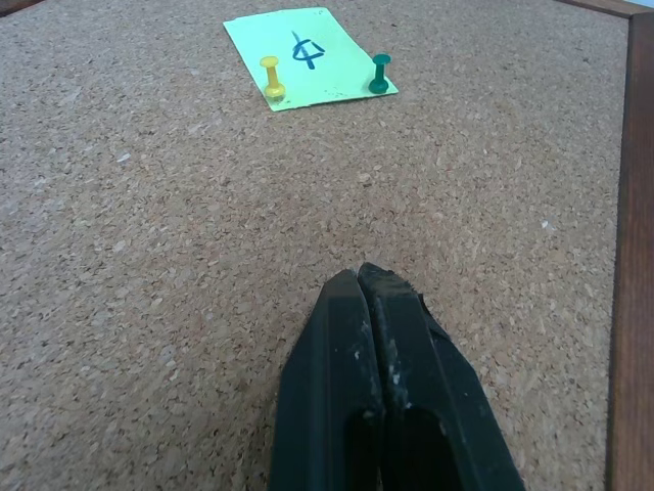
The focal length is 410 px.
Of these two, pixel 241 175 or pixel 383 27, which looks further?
pixel 383 27

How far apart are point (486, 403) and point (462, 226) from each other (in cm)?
6.7

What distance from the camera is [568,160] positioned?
0.471ft

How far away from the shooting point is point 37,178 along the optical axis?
4.77 inches

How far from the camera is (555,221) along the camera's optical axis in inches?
4.92

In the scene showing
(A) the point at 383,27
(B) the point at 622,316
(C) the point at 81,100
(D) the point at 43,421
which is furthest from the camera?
(A) the point at 383,27

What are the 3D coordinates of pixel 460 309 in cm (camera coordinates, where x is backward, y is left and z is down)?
(-10.4, -3.5, 1.5)

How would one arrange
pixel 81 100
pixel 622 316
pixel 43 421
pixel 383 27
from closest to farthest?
pixel 43 421 → pixel 622 316 → pixel 81 100 → pixel 383 27

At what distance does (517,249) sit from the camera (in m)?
0.117

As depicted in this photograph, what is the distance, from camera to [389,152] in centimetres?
13.9

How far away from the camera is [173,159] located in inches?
5.10

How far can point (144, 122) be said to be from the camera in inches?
5.49

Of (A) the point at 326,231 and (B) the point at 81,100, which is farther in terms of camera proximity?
(B) the point at 81,100

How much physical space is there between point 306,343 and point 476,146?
105mm

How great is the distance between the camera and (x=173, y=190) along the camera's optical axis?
122mm

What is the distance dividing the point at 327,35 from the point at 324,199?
103mm

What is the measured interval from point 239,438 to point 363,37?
178 mm

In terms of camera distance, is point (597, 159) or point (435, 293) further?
point (597, 159)

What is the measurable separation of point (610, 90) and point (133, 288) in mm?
206

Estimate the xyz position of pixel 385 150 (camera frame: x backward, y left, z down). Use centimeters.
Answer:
(-13.9, -2.1, -3.4)

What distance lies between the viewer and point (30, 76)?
0.151 metres

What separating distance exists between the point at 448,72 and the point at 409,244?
0.330 ft

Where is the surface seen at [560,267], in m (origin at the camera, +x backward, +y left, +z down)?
(-0.115, -0.068, 0.005)
